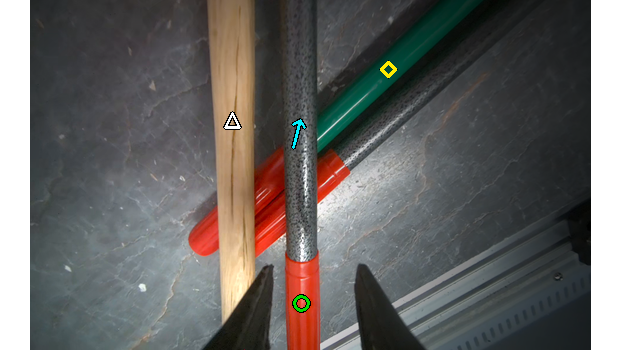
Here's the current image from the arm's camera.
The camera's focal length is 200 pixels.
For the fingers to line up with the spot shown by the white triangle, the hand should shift 1.9 inches to the left.
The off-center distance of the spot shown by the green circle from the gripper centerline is 0.3 inches to the left.
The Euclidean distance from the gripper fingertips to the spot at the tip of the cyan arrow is 3.2 inches.
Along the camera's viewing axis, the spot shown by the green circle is 5.3 inches out.
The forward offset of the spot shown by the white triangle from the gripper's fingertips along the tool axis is 2.2 inches.
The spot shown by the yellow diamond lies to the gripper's right.
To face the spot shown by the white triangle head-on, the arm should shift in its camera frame up.
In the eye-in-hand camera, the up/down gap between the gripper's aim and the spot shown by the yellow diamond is 3.4 inches up.
